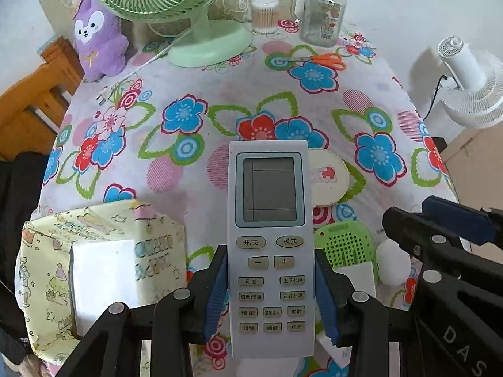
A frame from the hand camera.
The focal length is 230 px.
Dragging both straight at the camera, does the white remote control reach it before the purple plush?
(1) yes
(2) no
=> 1
If a sideways scanning beam hits the white remote control after the purple plush, is it travelling toward the left or right?
(1) left
(2) right
=> 2
Which has less clearance from the photo's top edge, the white remote control or the purple plush?
(1) the purple plush
(2) the white remote control
=> 1
Consider two claims. First: the white remote control is farther from the lens than the purple plush. Second: the purple plush is farther from the lens than the white remote control. Which one is wrong, the first claim or the second claim?
(1) the second claim
(2) the first claim
=> 2
If you swept your eyes down from the top edge of the picture, which of the purple plush or the white remote control would you come to first?
(1) the white remote control
(2) the purple plush
=> 2
In image terms, which way, right or left, should the gripper shift to go from the white remote control over to the purple plush?
(1) left
(2) right
=> 1
